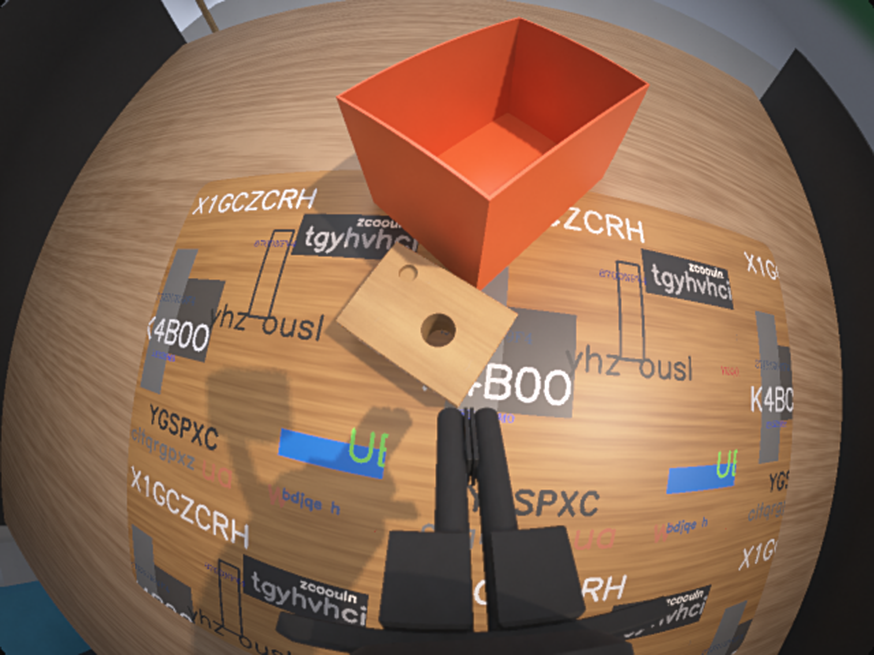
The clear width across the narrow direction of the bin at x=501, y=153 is 11 cm.
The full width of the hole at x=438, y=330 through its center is 2 cm.
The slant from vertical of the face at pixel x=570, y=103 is 0 deg.
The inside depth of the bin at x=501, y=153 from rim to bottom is 10 cm.
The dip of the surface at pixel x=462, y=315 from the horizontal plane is 1 deg.
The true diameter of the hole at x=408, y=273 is 1 cm.
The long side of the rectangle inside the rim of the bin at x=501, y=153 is 15 cm.
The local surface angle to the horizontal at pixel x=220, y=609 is 0 deg.
